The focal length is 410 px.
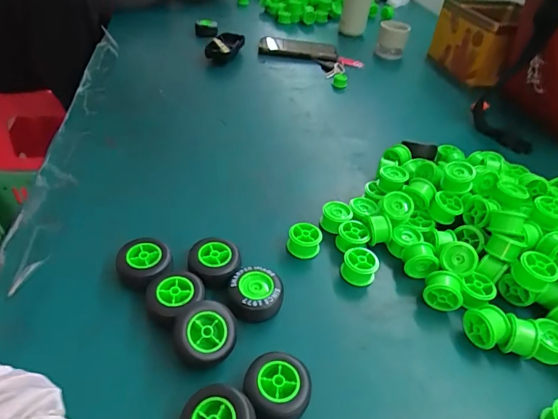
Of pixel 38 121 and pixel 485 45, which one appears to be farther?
pixel 38 121

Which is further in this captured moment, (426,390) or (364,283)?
(364,283)

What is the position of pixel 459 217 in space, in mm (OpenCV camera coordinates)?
(200, 8, 450)

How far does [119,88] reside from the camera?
723mm

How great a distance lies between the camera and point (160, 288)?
35.2 cm

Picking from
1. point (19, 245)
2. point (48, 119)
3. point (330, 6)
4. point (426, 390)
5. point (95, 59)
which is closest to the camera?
point (426, 390)

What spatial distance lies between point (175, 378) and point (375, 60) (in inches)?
32.84

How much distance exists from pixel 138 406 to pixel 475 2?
3.320ft

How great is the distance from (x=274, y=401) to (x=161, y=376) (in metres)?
0.089

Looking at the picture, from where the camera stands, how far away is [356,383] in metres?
0.317

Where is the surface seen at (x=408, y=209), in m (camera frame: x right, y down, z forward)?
(0.139, 0.000, 0.436)

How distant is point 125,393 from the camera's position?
29.8 cm

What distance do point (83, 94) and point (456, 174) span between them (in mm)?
580

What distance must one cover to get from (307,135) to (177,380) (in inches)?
16.34

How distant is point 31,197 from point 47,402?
303 mm

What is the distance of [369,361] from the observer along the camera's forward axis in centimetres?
33.6

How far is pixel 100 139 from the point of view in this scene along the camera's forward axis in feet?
1.894

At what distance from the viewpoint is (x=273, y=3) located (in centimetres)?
115.4

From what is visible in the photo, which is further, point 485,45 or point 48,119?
point 48,119

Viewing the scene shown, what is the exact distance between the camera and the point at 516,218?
1.305 ft

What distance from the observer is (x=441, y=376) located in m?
0.338

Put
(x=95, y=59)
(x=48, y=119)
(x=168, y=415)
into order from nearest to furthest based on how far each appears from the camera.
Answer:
(x=168, y=415), (x=95, y=59), (x=48, y=119)

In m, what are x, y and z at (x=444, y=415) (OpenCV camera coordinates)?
(0.126, 0.157, 0.310)
